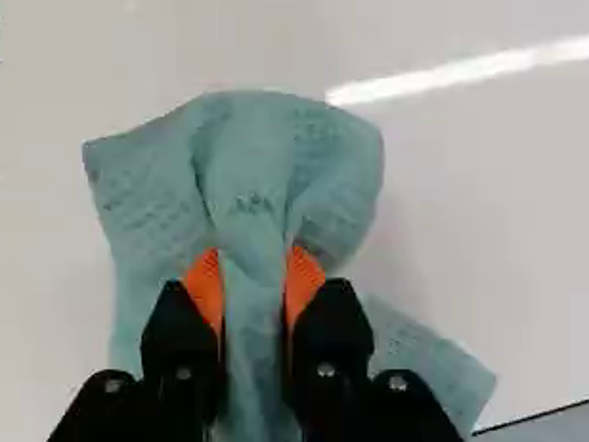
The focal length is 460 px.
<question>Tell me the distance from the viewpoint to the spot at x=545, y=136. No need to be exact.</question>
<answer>Roughly 34 centimeters from the viewpoint.</answer>
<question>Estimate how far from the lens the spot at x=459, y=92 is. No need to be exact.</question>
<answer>The camera is 34 centimeters from the spot at x=459, y=92.</answer>
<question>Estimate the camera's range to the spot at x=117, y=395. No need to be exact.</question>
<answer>Somewhere near 12 centimeters.</answer>
